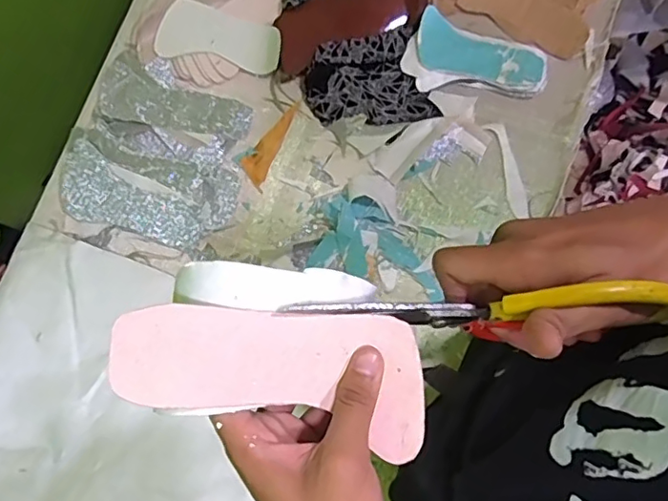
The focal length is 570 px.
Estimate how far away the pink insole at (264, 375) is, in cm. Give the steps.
Opposite edges: (112, 325), (424, 399)
True size ≈ 16.4 cm
Apparent size = √((424 − 112)² + (399 − 325)²) = 321 px
Distance = focal length × true size / apparent size = 570 × 16.4 / 321 = 29.1 cm
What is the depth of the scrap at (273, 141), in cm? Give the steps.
Opposite edges: (297, 103), (256, 187)
True size ≈ 11.8 cm
Apparent size = √((297 − 256)² + (187 − 103)²) = 93 px
Distance = focal length × true size / apparent size = 570 × 11.8 / 93 = 72.3 cm
